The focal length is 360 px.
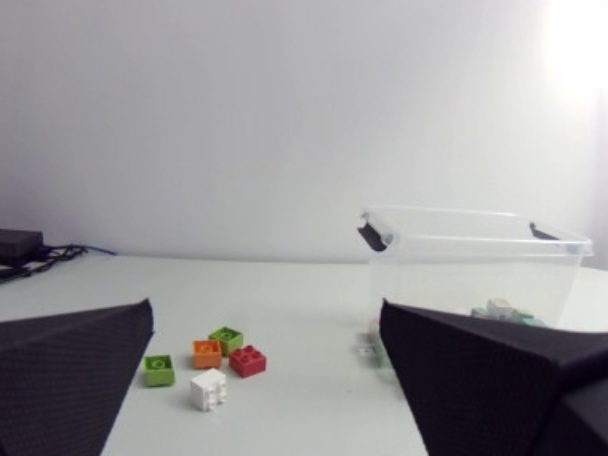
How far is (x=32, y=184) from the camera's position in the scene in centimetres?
70.7

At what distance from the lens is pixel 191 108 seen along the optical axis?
72.3 cm

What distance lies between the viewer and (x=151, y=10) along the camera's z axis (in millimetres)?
657

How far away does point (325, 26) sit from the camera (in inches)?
28.25

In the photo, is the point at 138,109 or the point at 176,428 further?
the point at 138,109

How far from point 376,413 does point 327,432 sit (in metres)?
0.060

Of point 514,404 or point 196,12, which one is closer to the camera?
point 514,404

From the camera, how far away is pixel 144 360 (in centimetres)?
34.7

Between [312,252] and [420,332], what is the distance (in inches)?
29.29

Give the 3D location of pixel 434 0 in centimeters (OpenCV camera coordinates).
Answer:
(33.8, -55.1, 72.8)

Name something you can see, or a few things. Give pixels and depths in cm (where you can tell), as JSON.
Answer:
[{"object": "container", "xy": [471, 245], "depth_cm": 32.5}, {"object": "loose bricks", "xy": [207, 364]}]

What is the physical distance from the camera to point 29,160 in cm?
69.2

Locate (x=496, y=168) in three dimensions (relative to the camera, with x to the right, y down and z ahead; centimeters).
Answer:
(50.4, -14.8, 84.0)

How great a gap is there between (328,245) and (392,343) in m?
0.732

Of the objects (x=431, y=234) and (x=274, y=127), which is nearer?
(x=431, y=234)

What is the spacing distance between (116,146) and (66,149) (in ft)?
0.441

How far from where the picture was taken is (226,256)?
805 mm

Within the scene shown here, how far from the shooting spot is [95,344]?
67mm
